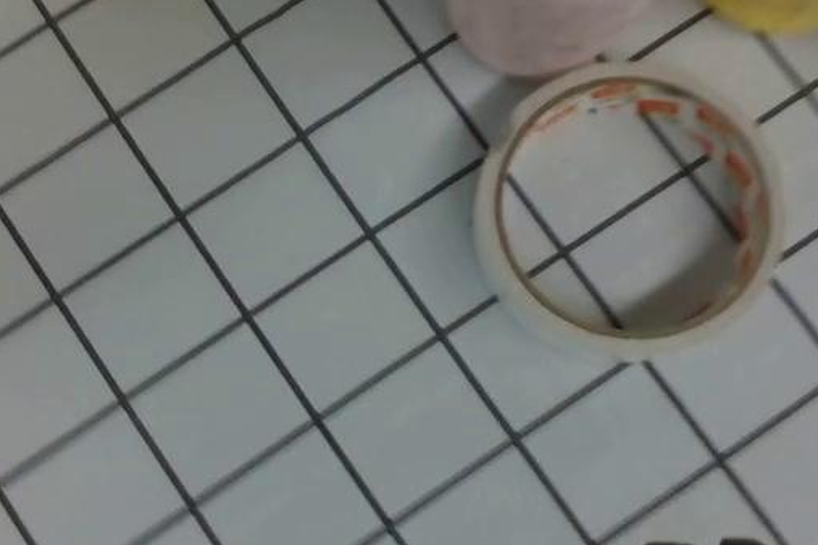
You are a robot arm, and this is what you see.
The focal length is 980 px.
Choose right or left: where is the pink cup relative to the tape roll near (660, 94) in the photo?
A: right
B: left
B
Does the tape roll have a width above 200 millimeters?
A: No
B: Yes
A
